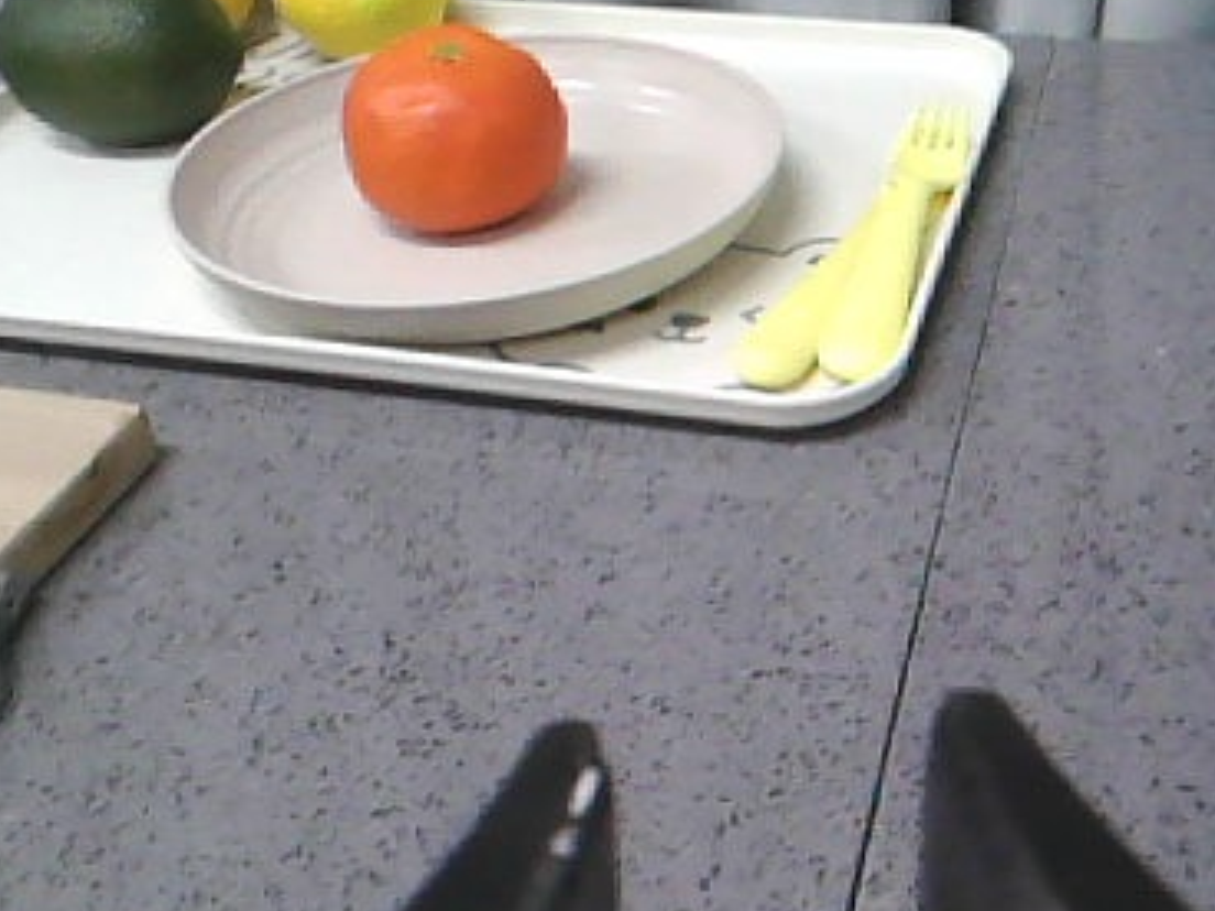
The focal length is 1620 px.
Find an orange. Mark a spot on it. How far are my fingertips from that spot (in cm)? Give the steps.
Where the fingertips would meet: pixel (797, 830), depth ≈ 11.7 cm
Orange: pixel (453, 123), depth ≈ 50.0 cm
Forward = object depth − fingertip depth = 50.0 − 11.7 = 38.3 cm
Right of the fingertips ≈ -9.6 cm
Down from the fingertips ≈ -11.2 cm
Straight-line distance = √(forward² + right² + down²) = √(38.3² + (-9.6)² + (-11.2)²) = 41.0 cm
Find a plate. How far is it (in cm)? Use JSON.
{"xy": [675, 133], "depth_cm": 59.6}
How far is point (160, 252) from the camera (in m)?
0.54
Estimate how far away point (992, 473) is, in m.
0.42
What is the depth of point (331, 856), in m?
0.32
